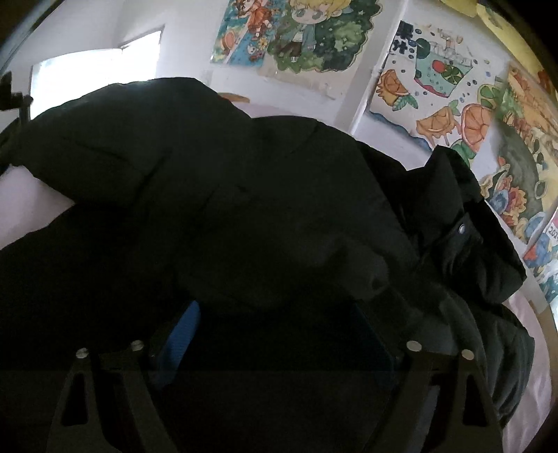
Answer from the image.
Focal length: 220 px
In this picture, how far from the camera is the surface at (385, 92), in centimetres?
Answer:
32.4 cm
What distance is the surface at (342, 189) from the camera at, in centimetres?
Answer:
18.8 cm
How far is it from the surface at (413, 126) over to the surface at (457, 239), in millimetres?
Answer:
287 mm
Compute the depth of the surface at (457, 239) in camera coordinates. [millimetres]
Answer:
182 mm
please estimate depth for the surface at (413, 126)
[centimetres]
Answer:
32.8 cm
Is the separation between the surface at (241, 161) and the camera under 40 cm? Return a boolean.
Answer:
True
